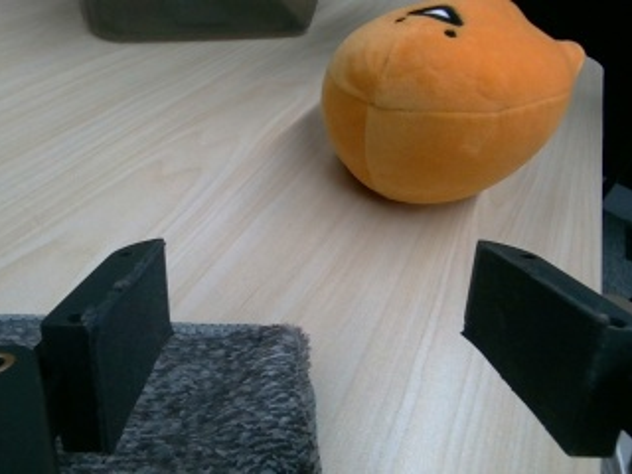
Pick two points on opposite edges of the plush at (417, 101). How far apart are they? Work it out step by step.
True size ~ 12.2 cm
Endpoints: (322, 101), (567, 101)
Apparent size = 567 - 322 = 245 px
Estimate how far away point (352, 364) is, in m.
0.188
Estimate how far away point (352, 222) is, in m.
0.247
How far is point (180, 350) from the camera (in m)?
0.173
